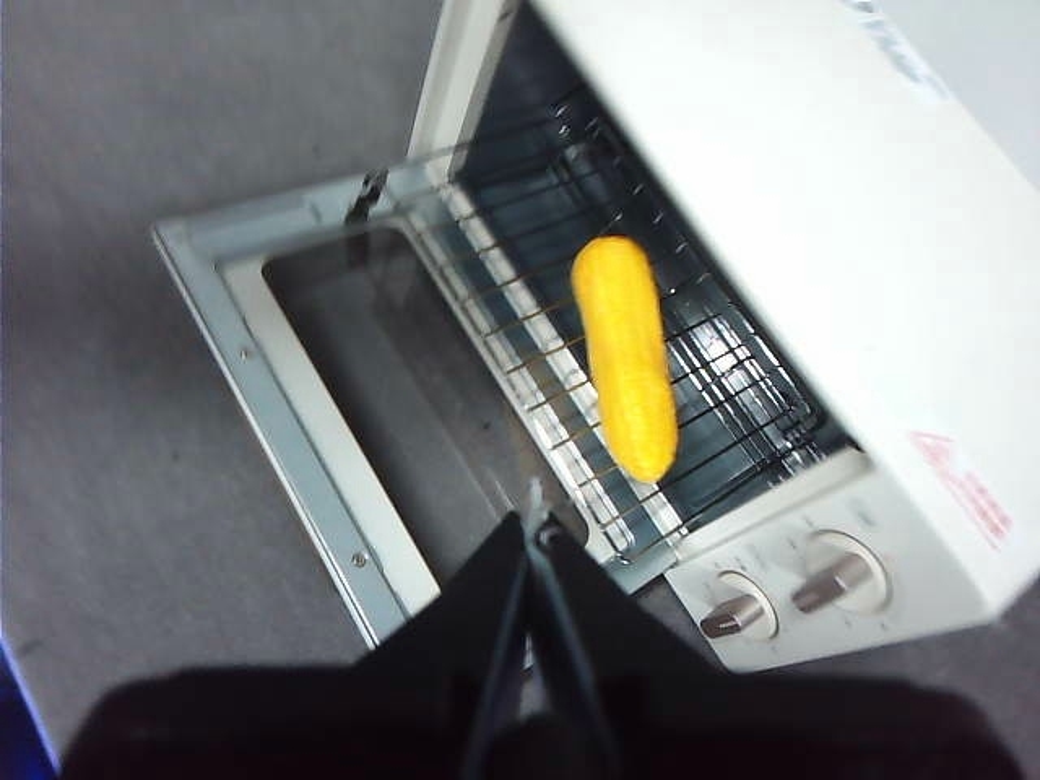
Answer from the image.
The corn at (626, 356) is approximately 4 cm in width.
